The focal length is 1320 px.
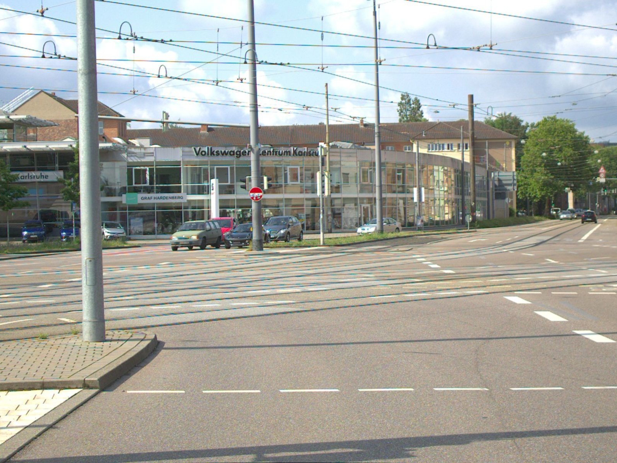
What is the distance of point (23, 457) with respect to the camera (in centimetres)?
858

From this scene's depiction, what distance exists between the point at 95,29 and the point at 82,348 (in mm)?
3671

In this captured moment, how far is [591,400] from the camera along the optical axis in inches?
459

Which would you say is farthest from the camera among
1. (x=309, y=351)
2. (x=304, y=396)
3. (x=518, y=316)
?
(x=518, y=316)

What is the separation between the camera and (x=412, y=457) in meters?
8.75

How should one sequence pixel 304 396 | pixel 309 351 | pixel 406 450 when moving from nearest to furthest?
pixel 406 450
pixel 304 396
pixel 309 351

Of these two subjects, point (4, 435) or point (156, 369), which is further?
point (156, 369)

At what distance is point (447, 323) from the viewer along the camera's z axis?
754 inches

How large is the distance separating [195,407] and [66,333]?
722 cm

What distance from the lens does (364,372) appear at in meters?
13.6

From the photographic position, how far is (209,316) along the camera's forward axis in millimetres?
20190

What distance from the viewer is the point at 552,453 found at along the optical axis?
29.4ft

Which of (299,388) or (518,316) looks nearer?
(299,388)

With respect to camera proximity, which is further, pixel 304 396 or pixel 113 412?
pixel 304 396

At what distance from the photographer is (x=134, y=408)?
10806 mm

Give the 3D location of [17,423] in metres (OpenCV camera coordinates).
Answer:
(-2.18, 1.43, 9.86)

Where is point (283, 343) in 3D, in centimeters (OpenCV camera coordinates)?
(-31, 138, 1643)

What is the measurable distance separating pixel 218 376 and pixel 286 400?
1717mm

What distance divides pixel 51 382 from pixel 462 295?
536 inches

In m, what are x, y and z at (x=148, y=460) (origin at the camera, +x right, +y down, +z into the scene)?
(-1.04, 1.48, 8.58)

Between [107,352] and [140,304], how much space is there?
9499 millimetres

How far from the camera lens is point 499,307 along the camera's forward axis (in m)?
21.7

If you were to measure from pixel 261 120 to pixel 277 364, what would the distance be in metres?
42.9
